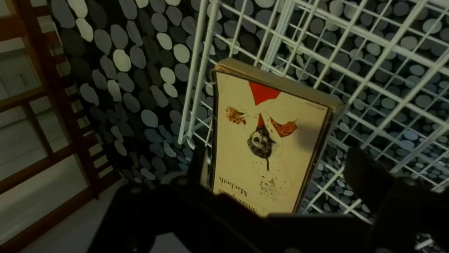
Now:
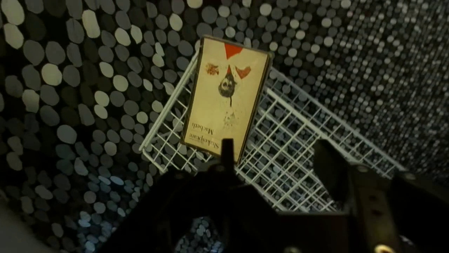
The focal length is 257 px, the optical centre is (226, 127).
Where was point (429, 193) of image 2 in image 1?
on the gripper
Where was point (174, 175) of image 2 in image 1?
on the gripper
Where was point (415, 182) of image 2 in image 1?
on the gripper
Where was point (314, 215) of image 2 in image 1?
on the gripper
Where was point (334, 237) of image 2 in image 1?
on the gripper
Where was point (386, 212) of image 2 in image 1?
on the gripper
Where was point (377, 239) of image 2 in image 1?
on the gripper
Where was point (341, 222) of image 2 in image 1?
on the gripper
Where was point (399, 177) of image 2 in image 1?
on the gripper
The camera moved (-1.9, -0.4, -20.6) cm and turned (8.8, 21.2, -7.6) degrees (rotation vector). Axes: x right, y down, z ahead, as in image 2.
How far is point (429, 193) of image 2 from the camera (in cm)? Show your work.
In image 1: it moves with the camera, so can't triangulate
Depth by eye ≈ 11.3 cm
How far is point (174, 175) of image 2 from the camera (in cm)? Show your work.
In image 1: it moves with the camera, so can't triangulate
Depth by eye ≈ 12.0 cm
